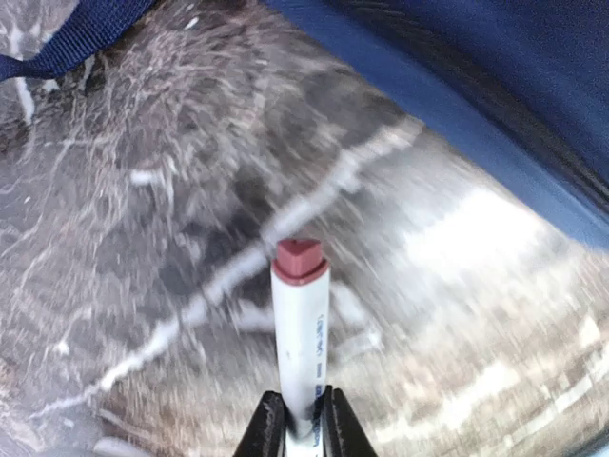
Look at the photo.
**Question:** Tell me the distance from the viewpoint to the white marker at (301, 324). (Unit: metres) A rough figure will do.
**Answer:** 0.07

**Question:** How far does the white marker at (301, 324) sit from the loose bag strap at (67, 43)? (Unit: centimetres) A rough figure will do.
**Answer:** 10

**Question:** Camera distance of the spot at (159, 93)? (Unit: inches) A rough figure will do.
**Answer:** 3

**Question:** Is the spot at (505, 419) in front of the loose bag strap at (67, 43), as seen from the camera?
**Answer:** Nope

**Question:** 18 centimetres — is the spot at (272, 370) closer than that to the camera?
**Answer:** Yep

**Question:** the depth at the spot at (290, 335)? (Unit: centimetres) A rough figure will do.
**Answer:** 7

